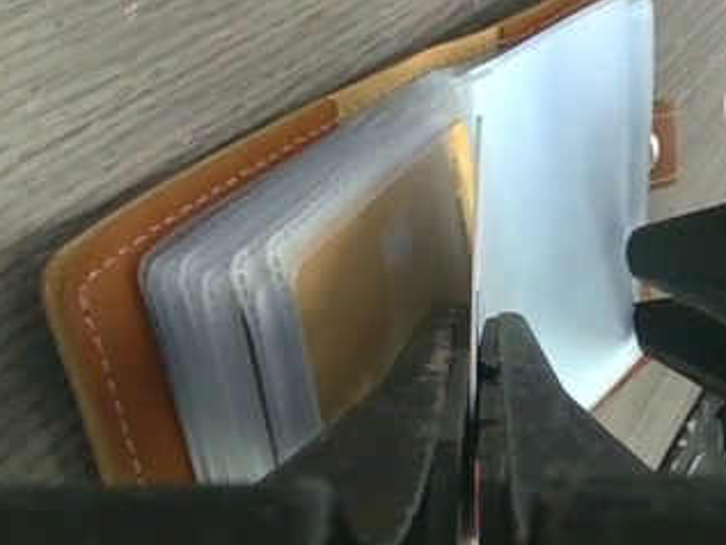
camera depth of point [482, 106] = 168 millimeters
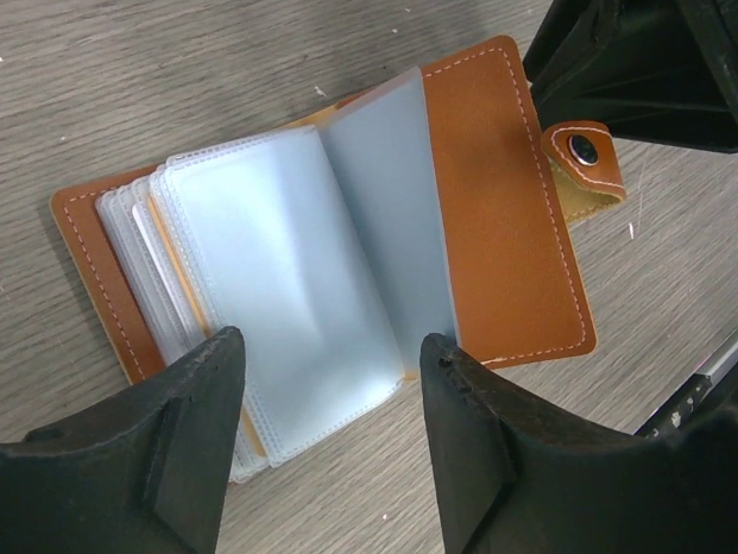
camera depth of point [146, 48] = 156 millimeters
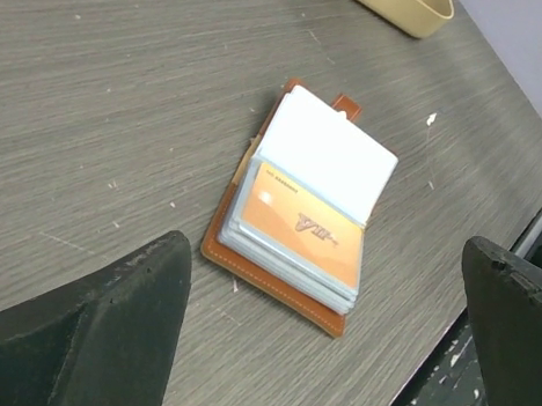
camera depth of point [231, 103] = 349 millimeters
